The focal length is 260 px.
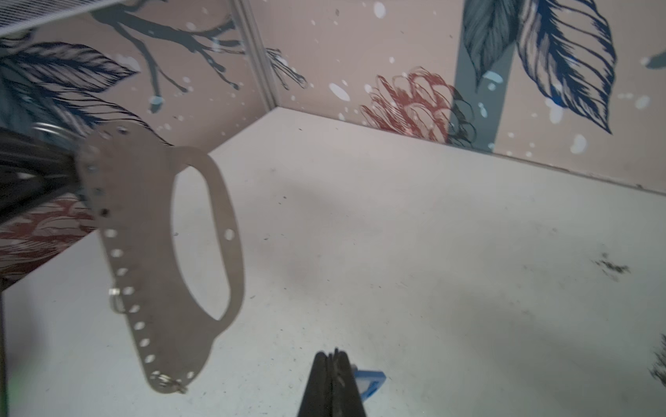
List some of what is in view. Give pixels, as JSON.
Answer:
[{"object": "keyring plate", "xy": [151, 234]}]

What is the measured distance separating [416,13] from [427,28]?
31 millimetres

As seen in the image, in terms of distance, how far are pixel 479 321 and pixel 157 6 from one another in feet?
2.686

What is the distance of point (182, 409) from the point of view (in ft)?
0.946

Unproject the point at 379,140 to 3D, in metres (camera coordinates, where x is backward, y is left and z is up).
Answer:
(-0.570, -0.099, 0.135)

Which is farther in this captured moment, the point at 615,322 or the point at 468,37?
the point at 468,37

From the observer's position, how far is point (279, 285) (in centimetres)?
37.4

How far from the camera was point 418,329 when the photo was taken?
29.6 centimetres

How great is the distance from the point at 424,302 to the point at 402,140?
0.337 metres

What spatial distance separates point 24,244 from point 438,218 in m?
0.813

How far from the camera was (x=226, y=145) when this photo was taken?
702 mm

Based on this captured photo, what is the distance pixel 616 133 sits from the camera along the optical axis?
37.6cm

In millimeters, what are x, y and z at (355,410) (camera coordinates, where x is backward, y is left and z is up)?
(-66, -6, -48)

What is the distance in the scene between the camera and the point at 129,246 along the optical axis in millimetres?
142

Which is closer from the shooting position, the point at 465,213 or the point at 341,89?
the point at 465,213

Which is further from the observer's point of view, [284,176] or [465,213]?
[284,176]

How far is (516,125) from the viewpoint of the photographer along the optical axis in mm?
454

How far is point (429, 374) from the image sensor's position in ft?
0.869
